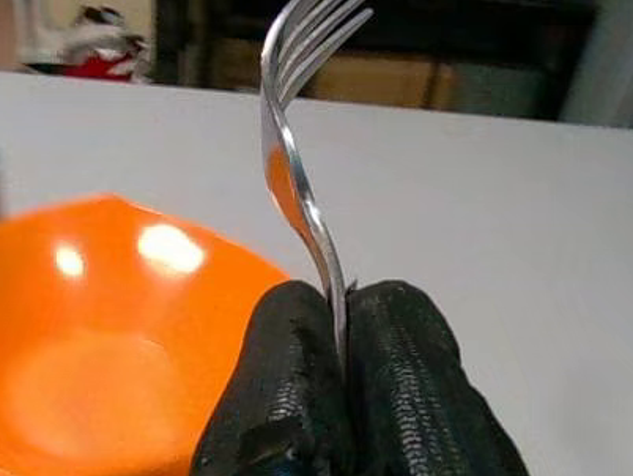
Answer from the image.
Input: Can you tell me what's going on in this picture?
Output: A gripper with two dark fingers holds a metal fork upright beside an orange bowl on a pale tabletop.
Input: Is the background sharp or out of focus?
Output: Blurry and out of focus
Input: What's the camera's distance to the orange bowl @ (52, 360)? (Unit: centimeters) A rough figure will do. Answer in JSON.
Output: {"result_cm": 32}
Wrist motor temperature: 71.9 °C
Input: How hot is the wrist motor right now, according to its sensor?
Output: The wrist motor is at 71.9 °C.
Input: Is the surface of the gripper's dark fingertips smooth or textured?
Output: Textured
